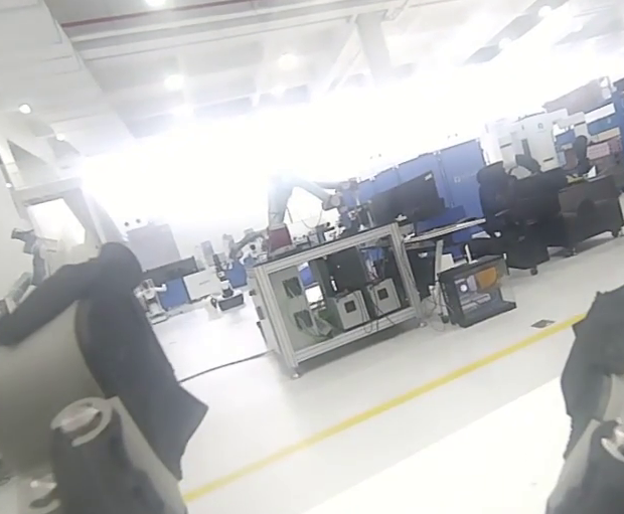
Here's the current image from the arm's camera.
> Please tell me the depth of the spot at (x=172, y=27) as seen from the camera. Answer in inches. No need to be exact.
Around 251 inches.
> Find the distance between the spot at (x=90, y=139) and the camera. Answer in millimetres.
The camera is 7509 millimetres from the spot at (x=90, y=139).
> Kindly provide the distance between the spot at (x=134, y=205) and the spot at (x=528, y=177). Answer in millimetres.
Around 5897 millimetres.
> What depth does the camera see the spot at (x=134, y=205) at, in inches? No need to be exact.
297 inches, roughly.
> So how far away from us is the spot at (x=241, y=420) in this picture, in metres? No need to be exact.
Close to 3.10 metres.
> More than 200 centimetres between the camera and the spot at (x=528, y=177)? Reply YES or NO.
YES.
